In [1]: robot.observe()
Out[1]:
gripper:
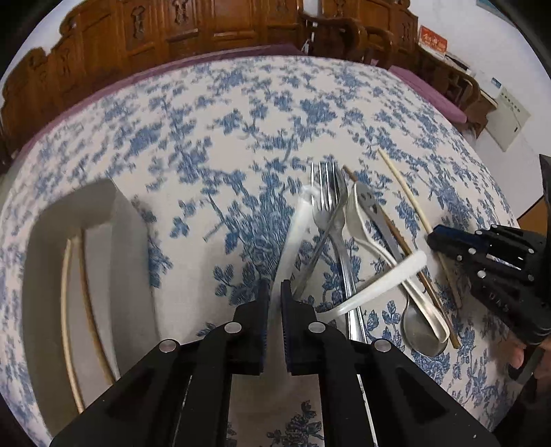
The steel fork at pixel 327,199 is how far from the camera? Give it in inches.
6.9 in.
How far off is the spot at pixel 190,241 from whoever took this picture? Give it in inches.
6.1 in.
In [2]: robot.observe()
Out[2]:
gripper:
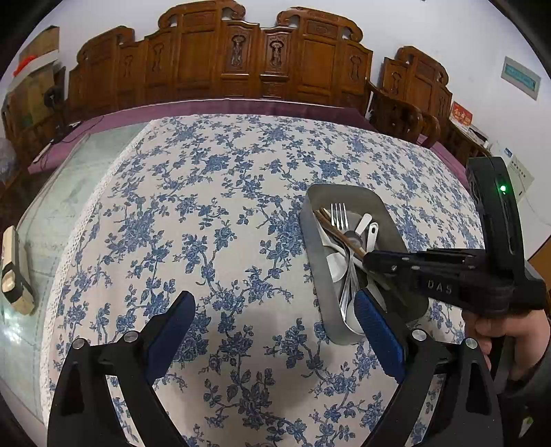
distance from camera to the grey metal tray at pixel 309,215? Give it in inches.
10.4 in.
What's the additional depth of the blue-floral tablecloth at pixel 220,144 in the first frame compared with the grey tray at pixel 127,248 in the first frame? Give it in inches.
3.6 in.
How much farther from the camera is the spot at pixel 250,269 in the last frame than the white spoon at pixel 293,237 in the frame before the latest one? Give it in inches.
3.8 in.
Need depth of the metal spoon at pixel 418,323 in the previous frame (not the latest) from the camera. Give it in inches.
5.1 in.
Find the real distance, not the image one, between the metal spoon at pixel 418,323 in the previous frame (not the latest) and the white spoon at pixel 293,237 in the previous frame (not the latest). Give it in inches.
5.0 in.
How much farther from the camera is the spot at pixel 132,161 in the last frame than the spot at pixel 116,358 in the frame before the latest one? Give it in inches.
12.1 in.
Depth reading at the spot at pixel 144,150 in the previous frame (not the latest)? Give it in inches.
8.0 in.
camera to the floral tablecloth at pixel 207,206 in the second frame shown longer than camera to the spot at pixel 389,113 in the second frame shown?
No.
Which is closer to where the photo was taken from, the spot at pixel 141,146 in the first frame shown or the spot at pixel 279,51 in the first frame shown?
The spot at pixel 141,146 in the first frame shown.
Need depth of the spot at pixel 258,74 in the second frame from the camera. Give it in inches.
37.5 in.
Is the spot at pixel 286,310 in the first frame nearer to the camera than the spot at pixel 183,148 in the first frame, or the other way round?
The spot at pixel 286,310 in the first frame.
